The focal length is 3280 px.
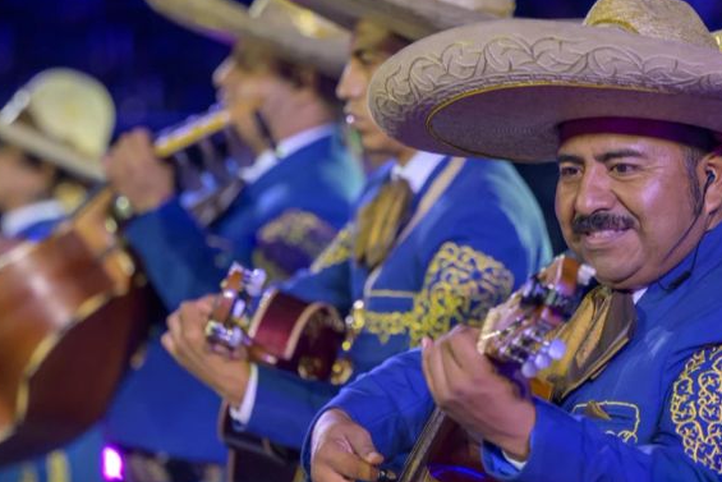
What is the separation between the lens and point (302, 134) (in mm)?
7232

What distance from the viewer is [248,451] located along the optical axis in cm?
583

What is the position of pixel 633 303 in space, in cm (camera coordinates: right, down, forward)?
(31, 7, 377)

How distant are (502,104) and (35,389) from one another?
333 centimetres

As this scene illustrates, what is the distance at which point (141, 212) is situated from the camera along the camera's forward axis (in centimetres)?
679

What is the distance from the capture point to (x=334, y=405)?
13.7 feet

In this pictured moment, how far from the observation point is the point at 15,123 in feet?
31.0

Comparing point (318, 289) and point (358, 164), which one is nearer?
point (318, 289)

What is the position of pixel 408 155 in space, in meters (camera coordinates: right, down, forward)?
(0.08, -0.15, 5.73)

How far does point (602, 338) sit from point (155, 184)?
3.09 m

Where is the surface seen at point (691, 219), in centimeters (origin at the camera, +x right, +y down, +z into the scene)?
(37, -2, 368)

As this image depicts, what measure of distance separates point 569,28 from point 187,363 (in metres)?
2.23

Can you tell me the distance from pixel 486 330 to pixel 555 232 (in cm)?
1016

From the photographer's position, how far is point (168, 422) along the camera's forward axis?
275 inches

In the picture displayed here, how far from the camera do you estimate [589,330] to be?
387cm

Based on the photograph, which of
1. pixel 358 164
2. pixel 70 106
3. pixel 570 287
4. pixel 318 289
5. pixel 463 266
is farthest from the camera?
pixel 70 106

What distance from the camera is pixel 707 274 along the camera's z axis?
366 cm

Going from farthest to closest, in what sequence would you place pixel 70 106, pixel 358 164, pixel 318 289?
pixel 70 106 > pixel 358 164 > pixel 318 289

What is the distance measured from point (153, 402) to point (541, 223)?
5.59ft

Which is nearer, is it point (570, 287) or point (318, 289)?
point (570, 287)

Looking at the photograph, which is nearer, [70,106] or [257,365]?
[257,365]

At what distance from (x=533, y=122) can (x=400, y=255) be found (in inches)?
59.3

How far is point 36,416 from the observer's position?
7.11 m
